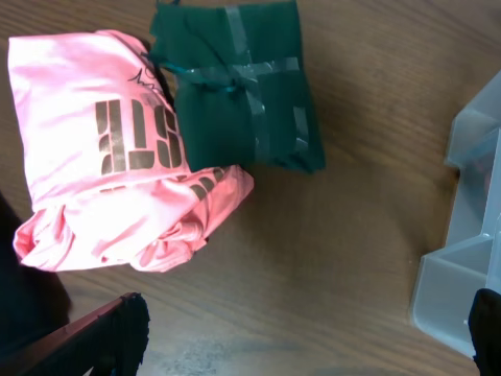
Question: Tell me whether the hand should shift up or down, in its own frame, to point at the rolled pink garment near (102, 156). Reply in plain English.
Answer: In the end effector's frame, the vertical direction toward the rolled pink garment near (102, 156) is down.

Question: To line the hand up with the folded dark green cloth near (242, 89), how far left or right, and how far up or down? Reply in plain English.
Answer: Needs 0.051 m to the left and 0.020 m up to point at the folded dark green cloth near (242, 89).

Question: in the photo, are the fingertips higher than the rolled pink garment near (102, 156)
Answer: No.

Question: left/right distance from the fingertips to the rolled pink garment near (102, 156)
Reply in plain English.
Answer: Close to 0.158 m to the left.

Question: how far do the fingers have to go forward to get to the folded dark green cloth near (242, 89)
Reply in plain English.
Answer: 0.230 m in the pointing direction.

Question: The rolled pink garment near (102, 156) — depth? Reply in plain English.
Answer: Somewhere near 0.266 m.

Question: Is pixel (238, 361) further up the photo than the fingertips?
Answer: No.

